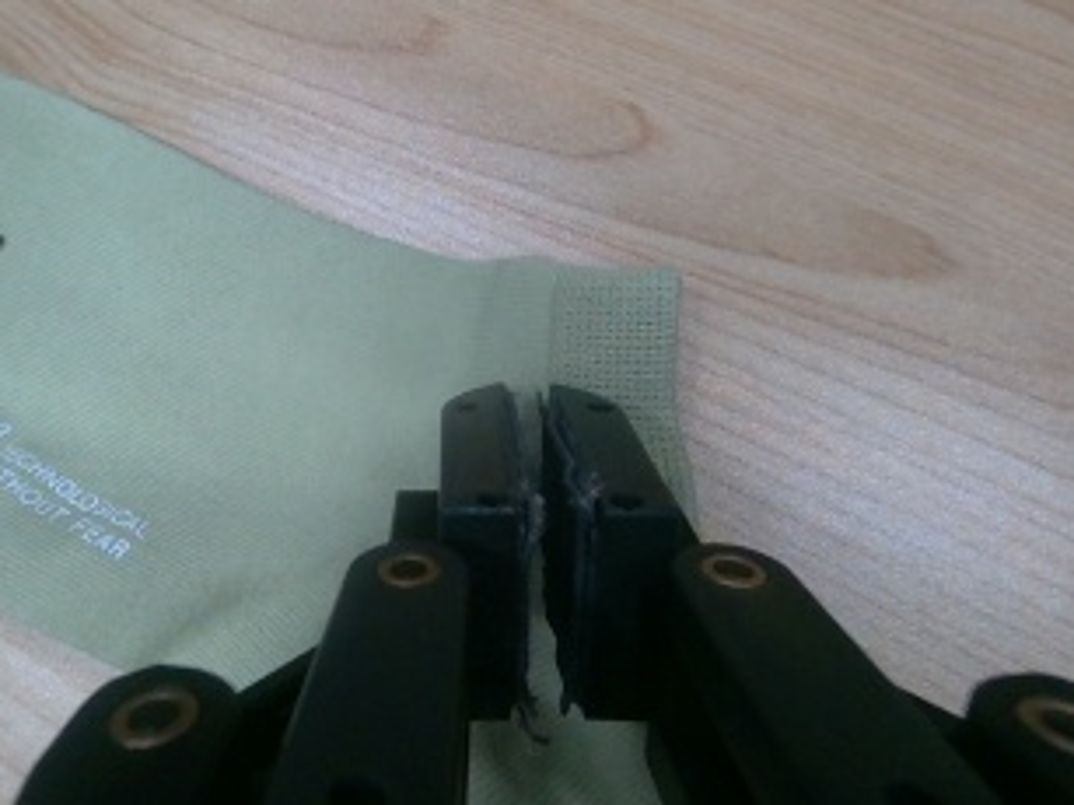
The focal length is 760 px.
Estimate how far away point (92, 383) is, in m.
0.124
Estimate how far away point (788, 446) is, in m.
0.114
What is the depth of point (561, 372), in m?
0.099
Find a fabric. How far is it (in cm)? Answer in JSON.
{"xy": [99, 376], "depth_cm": 12.4}
